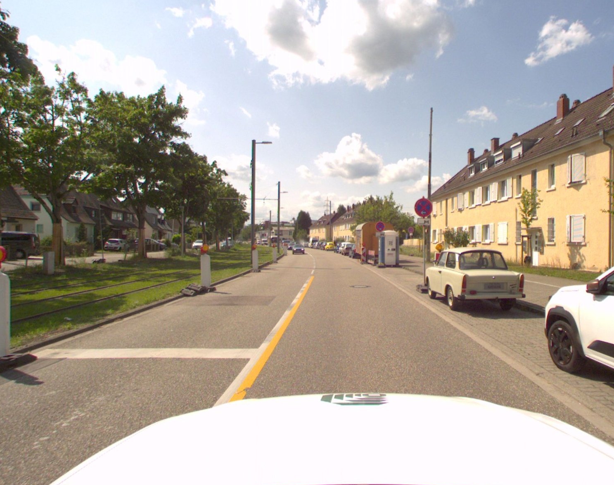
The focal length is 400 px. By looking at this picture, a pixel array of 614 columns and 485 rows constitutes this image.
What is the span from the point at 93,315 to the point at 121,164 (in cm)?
2435

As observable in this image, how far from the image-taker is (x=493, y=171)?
1099 inches

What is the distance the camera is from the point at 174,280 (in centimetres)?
1733

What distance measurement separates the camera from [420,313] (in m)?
8.51

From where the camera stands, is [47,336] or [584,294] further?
[47,336]

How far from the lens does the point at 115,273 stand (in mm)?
21722

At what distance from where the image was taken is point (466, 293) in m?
8.17

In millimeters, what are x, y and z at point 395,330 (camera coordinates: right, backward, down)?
(1563, -6854, 1526)

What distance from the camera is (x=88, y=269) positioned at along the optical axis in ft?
75.1

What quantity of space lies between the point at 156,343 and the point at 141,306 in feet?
13.5

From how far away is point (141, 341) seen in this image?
6836mm

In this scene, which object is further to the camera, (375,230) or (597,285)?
(375,230)

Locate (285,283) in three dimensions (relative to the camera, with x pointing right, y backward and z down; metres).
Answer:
(-0.77, -15.91, 1.60)

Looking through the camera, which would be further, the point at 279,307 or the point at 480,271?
the point at 279,307

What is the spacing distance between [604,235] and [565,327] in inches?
620

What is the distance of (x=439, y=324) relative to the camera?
7301 millimetres

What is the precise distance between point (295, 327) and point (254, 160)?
74.0 feet

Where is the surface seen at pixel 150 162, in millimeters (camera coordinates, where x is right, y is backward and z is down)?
(-11832, -32299, -6110)

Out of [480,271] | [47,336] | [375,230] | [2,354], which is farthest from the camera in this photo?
[375,230]

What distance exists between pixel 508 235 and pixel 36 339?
84.2 feet

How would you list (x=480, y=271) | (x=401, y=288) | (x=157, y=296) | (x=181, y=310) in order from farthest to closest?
(x=401, y=288) → (x=157, y=296) → (x=181, y=310) → (x=480, y=271)

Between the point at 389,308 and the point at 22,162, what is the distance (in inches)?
877

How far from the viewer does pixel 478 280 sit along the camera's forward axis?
8121 millimetres
